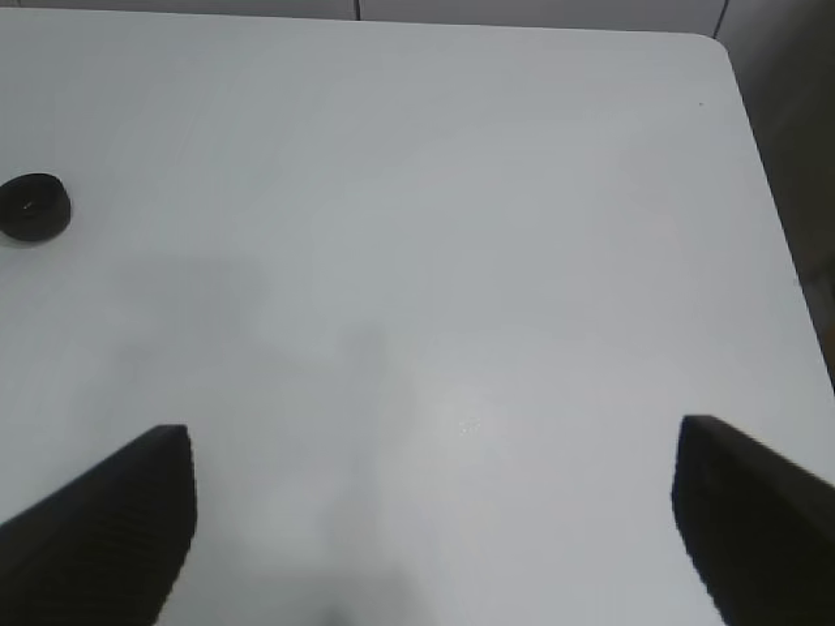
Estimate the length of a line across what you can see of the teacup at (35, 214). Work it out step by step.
Real size ≈ 5.7 cm
Edges: (35, 174), (35, 243)
Size in the image = 243 − 174 = 69 px
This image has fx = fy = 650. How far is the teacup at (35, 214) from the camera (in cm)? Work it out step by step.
Depth = focal length × real size / size in the image = 650 × 5.7 / 69 = 53.7 cm
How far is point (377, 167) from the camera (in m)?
0.58
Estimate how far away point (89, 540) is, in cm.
8.7
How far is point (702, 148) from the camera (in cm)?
62.2
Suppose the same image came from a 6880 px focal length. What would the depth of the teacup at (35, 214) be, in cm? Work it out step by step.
Depth = focal length × real size / size in the image = 6880 × 5.7 / 69 = 568.3 cm
